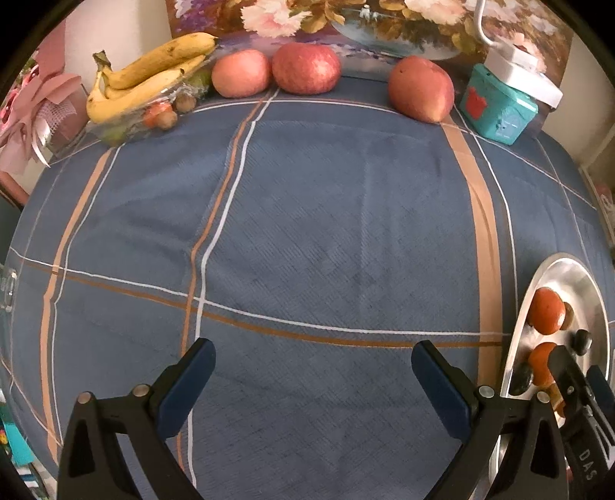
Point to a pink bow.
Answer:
[35, 111]

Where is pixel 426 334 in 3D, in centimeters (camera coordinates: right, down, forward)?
(7.1, 3.9, 12.9)

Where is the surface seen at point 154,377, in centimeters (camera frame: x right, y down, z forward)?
(-10.5, 7.2, 12.1)

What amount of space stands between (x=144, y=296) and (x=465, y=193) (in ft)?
0.85

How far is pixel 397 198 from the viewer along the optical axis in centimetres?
15.6

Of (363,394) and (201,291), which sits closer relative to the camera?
(363,394)

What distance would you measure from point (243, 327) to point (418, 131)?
8.89 inches

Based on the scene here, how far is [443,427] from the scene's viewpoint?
4.28 inches

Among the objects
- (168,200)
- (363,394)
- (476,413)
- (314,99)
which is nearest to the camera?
(476,413)

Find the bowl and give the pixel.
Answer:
[576, 277]

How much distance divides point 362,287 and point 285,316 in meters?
0.05

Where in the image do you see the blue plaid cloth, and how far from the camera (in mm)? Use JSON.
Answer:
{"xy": [308, 215], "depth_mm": 155}

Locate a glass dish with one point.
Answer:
(123, 129)

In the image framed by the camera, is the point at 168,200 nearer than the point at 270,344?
No

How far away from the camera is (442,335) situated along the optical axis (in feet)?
0.42

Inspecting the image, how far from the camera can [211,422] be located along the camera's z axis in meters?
0.11

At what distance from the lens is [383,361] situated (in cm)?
12.5

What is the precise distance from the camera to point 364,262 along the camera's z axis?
0.472 ft

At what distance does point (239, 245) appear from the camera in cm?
14.9

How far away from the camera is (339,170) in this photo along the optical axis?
0.542 ft

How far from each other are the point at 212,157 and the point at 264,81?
0.392 feet

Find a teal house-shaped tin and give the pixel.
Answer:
[495, 105]
